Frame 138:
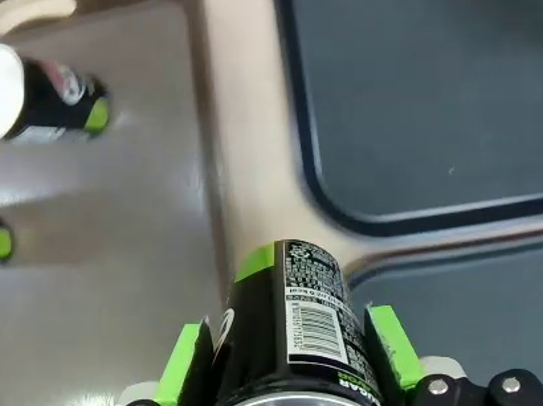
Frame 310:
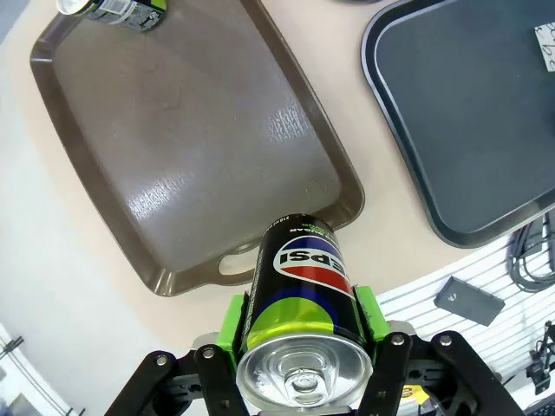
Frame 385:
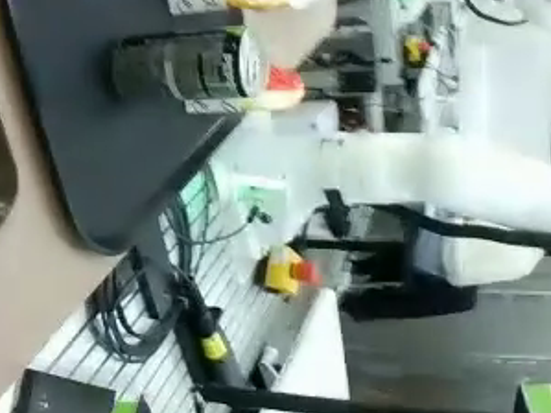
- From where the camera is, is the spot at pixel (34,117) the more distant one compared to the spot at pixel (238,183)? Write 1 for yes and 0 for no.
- 0
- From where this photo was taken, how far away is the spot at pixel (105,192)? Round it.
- about 50 centimeters
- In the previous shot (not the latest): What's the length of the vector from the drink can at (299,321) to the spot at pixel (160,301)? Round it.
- about 33 centimeters
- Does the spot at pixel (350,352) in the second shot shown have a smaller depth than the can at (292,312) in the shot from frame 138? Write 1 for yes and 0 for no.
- 1
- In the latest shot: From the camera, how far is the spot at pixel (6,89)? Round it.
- about 41 centimeters
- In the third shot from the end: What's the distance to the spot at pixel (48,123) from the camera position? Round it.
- about 26 centimeters
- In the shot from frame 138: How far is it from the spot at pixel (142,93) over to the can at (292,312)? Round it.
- about 23 centimeters
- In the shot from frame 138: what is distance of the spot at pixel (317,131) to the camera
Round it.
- about 32 centimeters
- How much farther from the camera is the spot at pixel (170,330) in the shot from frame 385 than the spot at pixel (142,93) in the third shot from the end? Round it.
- 58 centimeters
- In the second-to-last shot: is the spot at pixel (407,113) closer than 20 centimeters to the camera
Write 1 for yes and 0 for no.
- 0
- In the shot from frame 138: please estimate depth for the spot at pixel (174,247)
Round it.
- about 33 centimeters
